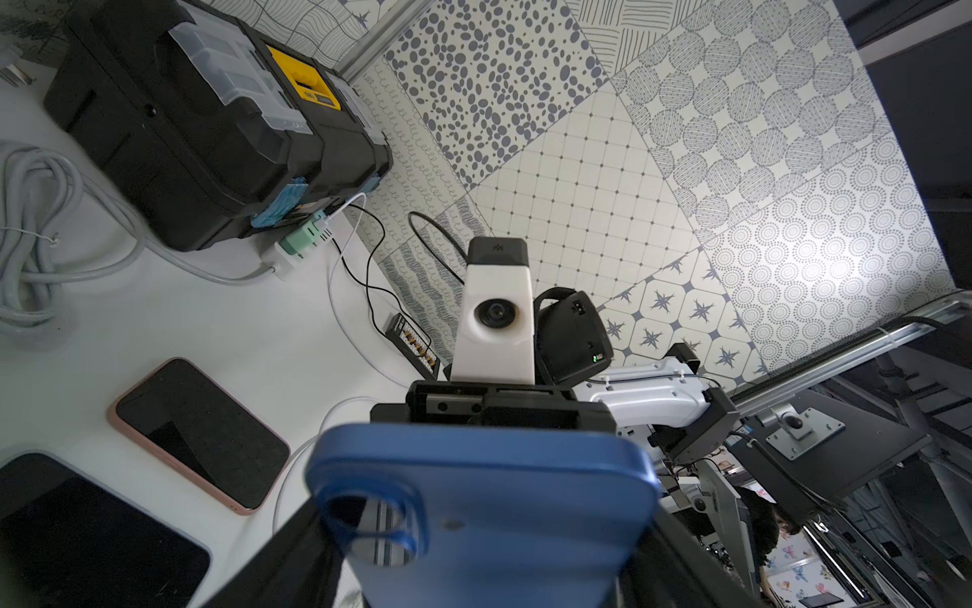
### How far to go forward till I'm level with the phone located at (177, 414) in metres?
0.166 m

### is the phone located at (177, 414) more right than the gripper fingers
No

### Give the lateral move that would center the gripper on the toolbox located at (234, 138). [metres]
Left: 0.241 m

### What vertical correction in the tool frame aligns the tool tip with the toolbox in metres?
Up: 0.067 m

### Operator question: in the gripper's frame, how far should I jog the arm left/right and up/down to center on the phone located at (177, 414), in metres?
Left: 0.272 m, down: 0.139 m

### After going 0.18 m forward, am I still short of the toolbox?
Yes

